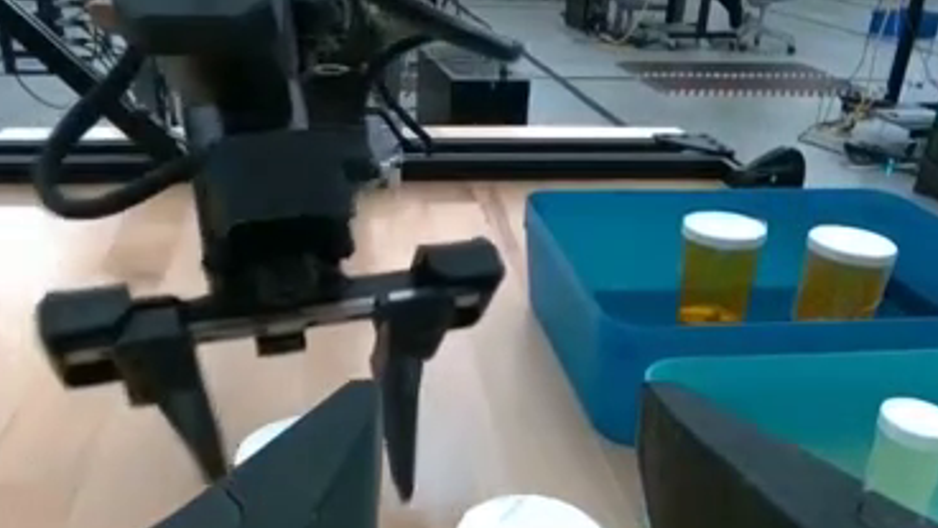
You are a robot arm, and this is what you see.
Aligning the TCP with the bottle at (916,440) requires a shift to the right.
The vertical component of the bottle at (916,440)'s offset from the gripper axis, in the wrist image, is 98 mm down.
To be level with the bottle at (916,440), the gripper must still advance 161 mm.
